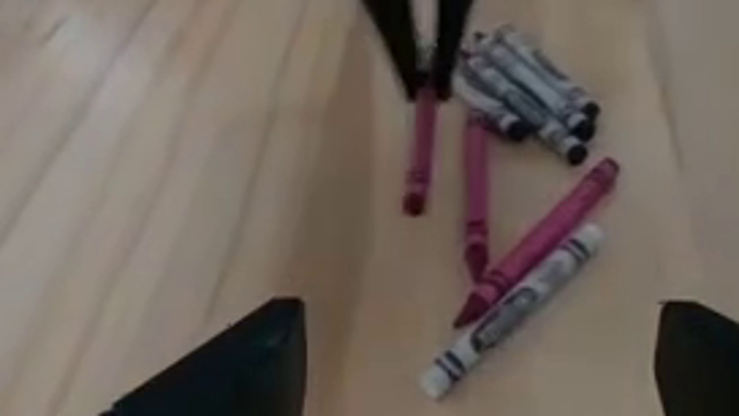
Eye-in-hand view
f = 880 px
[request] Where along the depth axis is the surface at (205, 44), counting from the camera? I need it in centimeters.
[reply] About 44.1 cm from the camera.
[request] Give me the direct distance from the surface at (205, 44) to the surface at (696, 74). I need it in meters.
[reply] Close to 0.234 m.
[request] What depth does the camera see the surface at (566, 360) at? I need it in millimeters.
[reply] It's roughly 259 mm from the lens.
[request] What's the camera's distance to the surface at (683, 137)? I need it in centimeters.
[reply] I'd estimate 33.0 cm.
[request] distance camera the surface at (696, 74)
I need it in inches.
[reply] That's 14.2 in.
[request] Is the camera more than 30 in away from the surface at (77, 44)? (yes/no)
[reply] No
